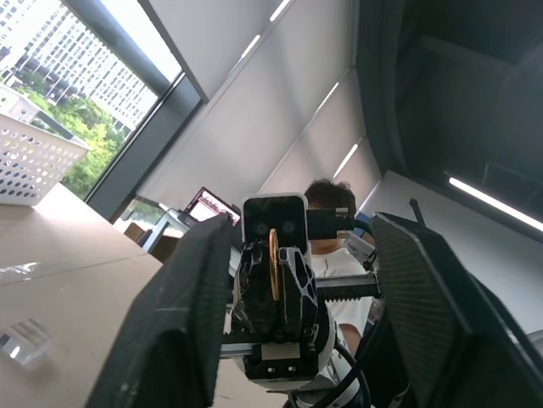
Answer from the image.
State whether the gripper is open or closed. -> Open
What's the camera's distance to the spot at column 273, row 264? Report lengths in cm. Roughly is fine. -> 12 cm
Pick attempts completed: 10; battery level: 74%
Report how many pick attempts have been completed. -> 10 pick attempts
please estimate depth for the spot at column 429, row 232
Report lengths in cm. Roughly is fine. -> 8 cm
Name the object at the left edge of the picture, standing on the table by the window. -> A white perforated basket
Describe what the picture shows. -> A tilted view from a gripper with two dark jaws shows a pale table with a white perforated basket, a window overlooking trees and a building, and a person in a white shirt behind the equipment.
